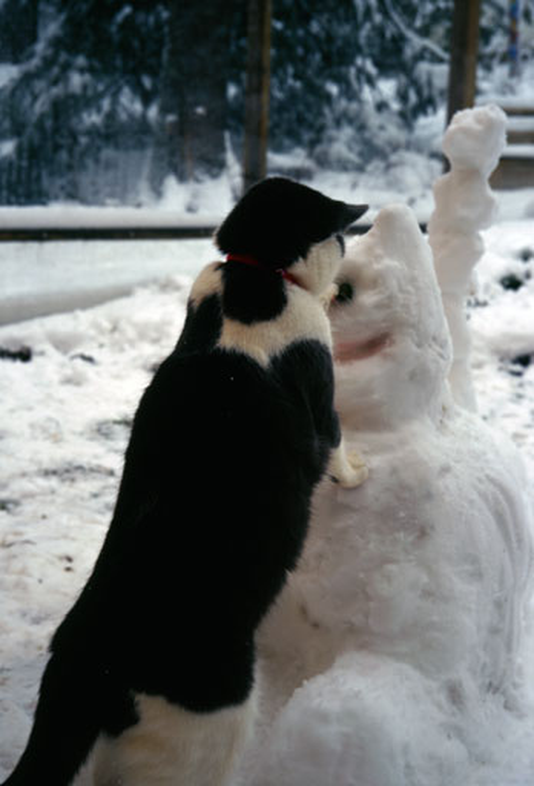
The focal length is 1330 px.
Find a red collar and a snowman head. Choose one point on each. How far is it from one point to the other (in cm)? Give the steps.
Red collar: pixel (261, 266), depth: about 117.0 cm
Snowman head: pixel (388, 327), depth: about 127.0 cm
Difference across the image: about 13.1 cm
Depth difference = 127.0 - 117.0 = 10.0 cm
Distance = sqrt(difference across the image^2 + depth difference^2) = sqrt(13.1^2 + 10.0^2) = 16.5 cm
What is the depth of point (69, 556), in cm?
166.3
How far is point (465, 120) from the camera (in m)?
1.433
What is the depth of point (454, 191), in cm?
147.5
